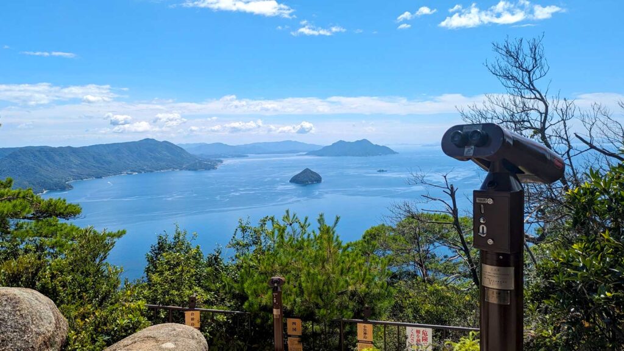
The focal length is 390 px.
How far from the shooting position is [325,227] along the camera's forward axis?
438 centimetres

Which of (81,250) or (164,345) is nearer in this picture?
(164,345)

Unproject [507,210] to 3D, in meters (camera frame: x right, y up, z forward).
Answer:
(0.61, -0.11, 1.22)

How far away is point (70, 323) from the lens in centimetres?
368

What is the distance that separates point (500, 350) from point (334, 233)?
3190 mm

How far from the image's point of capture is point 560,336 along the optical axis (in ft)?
6.46

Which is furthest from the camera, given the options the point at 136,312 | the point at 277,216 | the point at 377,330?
the point at 277,216

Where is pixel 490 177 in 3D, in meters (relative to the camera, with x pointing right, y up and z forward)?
(0.59, -0.01, 1.29)

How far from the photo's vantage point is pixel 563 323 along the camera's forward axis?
178 centimetres

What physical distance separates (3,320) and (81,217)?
4.93m

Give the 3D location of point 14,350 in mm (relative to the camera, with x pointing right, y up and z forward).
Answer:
(-2289, -1345, 3016)

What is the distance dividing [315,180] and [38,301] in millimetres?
58115

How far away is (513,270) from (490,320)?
0.20 metres

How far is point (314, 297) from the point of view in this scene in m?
3.93

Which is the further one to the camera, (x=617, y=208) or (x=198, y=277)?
(x=198, y=277)

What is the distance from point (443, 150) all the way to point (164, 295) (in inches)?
182

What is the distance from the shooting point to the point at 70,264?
13.7ft

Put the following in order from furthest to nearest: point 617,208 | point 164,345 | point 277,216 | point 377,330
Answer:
point 277,216 > point 377,330 > point 164,345 > point 617,208

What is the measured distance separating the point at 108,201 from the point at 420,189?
40268 millimetres

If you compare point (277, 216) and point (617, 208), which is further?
point (277, 216)

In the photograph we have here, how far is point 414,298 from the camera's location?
19.5ft

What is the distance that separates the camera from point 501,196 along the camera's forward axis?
1223mm

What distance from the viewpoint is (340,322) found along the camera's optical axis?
3.91 m
